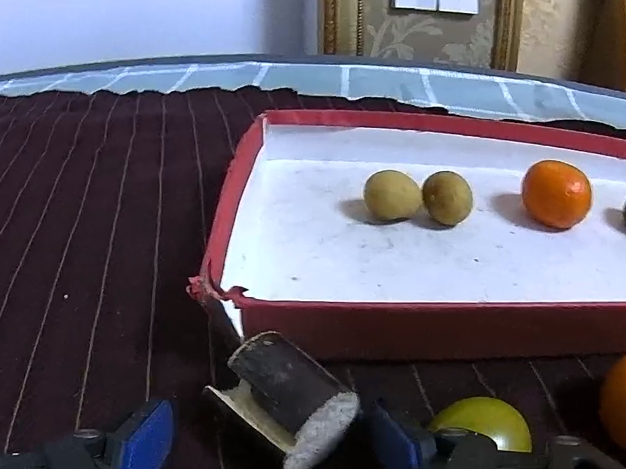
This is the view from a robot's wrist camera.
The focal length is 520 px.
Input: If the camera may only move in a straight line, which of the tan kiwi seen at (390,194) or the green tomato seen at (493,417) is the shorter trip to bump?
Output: the green tomato
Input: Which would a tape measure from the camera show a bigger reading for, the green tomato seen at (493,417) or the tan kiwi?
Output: the tan kiwi
